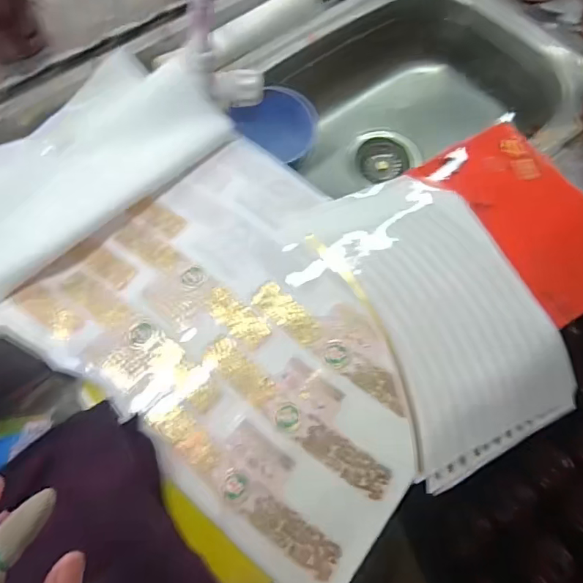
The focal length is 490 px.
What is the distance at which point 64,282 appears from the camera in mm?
476

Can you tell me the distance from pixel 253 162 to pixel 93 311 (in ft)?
0.72

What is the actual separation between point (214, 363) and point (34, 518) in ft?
0.69

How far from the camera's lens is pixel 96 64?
1.861 feet

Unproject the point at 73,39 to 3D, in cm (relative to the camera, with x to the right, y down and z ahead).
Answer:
(-26.8, -31.2, 59.3)

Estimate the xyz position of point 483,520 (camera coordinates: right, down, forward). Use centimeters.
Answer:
(30.0, 35.1, 79.5)

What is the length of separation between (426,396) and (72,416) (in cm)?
30.4

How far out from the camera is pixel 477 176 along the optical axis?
0.53 m

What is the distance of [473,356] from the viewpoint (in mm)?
444

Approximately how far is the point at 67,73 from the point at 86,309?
0.29m

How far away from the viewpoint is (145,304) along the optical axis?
0.47 metres

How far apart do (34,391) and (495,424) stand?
1.307 feet

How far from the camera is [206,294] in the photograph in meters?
0.47

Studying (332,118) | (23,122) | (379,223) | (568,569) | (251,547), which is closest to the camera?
(251,547)

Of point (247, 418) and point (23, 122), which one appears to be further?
point (23, 122)

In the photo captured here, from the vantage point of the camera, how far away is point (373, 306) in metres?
0.46

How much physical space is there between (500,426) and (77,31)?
65.0 cm

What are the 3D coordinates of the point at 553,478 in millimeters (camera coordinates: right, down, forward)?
(433, 304, 833)

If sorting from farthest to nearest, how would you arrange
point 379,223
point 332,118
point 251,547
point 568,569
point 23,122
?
point 568,569 > point 332,118 > point 23,122 > point 379,223 > point 251,547

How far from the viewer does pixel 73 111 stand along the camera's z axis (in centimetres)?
54.9

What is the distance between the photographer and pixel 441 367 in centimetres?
43.9

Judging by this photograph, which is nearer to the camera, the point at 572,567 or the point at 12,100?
the point at 12,100
